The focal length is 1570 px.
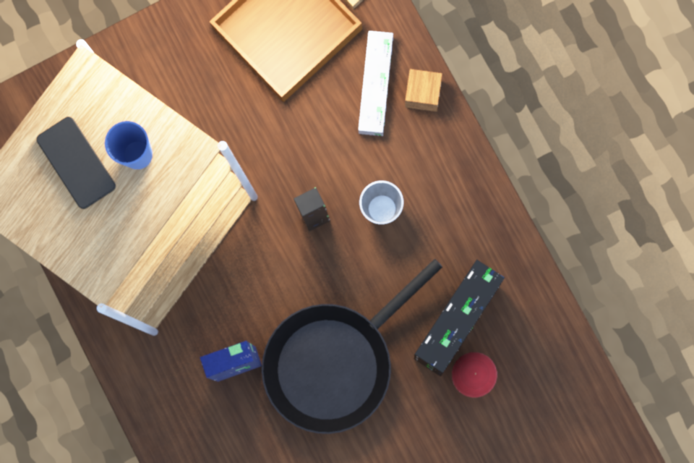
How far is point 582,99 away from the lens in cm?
377.4

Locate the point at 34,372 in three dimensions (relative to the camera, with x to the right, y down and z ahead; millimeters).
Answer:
(-745, 337, 3734)

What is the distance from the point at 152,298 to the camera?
2.798m

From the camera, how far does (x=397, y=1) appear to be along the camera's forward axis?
3040 millimetres

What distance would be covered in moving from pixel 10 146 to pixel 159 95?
0.579 metres

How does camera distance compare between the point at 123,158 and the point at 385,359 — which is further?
the point at 385,359

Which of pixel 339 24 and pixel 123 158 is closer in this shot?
pixel 123 158

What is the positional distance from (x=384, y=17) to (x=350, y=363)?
67.1 cm

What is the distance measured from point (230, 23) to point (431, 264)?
2.031ft

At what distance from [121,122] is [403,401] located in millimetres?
858

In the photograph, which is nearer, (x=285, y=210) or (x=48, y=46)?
(x=285, y=210)

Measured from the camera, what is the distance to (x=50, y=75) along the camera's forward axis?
3046mm

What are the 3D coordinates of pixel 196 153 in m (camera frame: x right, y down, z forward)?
(-0.239, -0.123, 2.483)

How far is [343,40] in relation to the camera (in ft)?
9.809

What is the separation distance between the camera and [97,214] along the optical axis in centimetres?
247.6

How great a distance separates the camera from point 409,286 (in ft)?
9.524

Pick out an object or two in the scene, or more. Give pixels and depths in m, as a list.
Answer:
- box (375,83): 2.984 m

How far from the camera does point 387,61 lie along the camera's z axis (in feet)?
9.807
